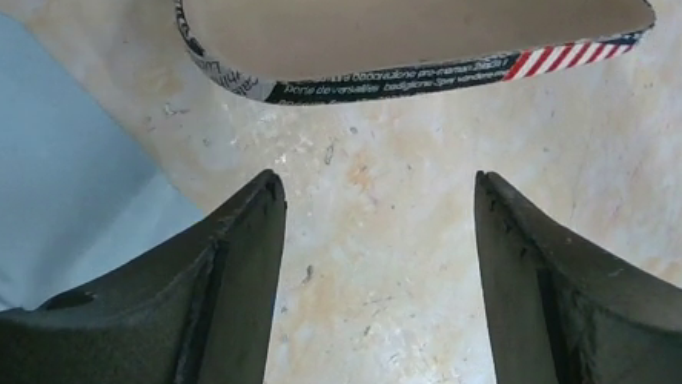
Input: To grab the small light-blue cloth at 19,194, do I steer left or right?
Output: Left, as far as I can tell.
